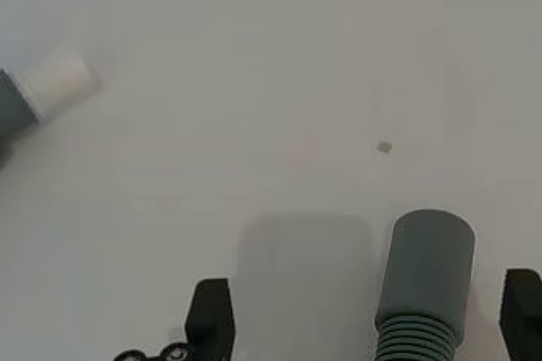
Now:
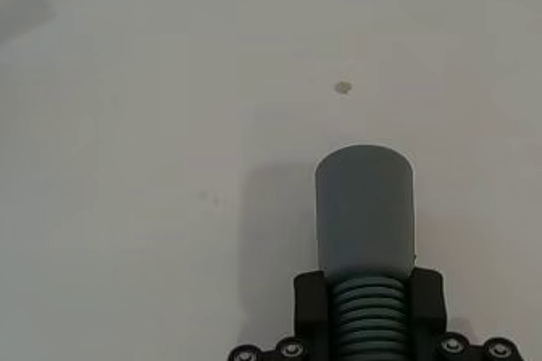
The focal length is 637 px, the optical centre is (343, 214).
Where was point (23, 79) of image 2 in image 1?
[99, 144]
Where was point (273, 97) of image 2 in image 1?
[317, 159]
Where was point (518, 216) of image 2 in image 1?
[534, 263]
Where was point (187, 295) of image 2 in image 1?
[254, 332]
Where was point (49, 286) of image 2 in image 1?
[133, 324]
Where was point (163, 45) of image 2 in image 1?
[219, 114]
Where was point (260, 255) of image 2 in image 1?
[314, 297]
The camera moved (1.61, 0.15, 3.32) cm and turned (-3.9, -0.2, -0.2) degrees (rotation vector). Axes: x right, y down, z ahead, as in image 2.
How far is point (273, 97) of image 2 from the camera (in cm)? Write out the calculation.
In image 1: (317, 159)
Lens distortion: small
Corrected for the turn = (317, 159) rotated by (3.9, 0.2, 0.2) degrees = (319, 115)
Disparity in x = 319 - 273 = 46 px
Pixels from centre = 319 - 343 = -24 px
Depth = (focal length * move right - pixels from centre * move ahead) / disparity = (637 * 1.61 - (-24) * 3.32) / 46 = (1025.57 - (-79.68)) / 46 = 1105.25 / 46 = 24.0 cm
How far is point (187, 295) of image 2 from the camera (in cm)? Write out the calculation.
In image 1: (254, 332)
Lens distortion: small
Corrected for the turn = (254, 332) rotated by (3.9, 0.2, 0.2) degrees = (257, 287)
Disparity in x = 257 - 187 = 70 px
Pixels from centre = 257 - 343 = -86 px
Depth = (focal length * move right - pixels from centre * move ahead) / disparity = (637 * 1.61 - (-86) * 3.32) / 70 = (1025.57 - (-285.52)) / 70 = 1311.09 / 70 = 18.7 cm
